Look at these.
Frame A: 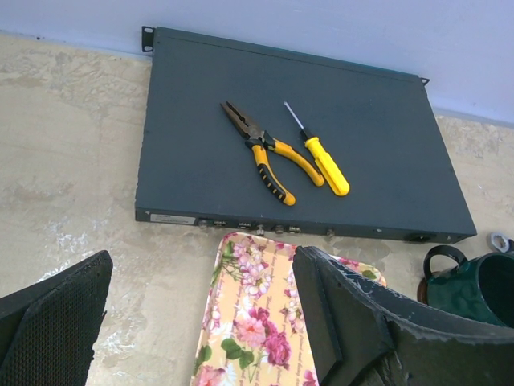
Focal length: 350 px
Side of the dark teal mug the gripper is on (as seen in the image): left
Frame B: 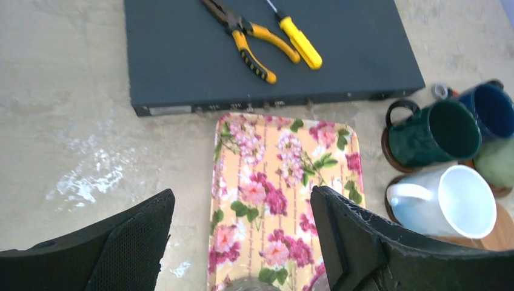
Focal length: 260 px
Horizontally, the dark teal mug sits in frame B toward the right.
